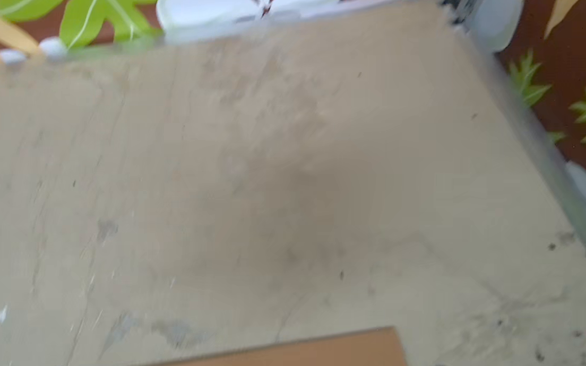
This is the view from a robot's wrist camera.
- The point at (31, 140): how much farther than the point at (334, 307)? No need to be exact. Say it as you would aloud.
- five centimetres
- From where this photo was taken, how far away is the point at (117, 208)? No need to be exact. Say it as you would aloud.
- twenty-seven centimetres
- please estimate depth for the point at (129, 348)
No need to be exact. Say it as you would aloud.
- twenty-two centimetres
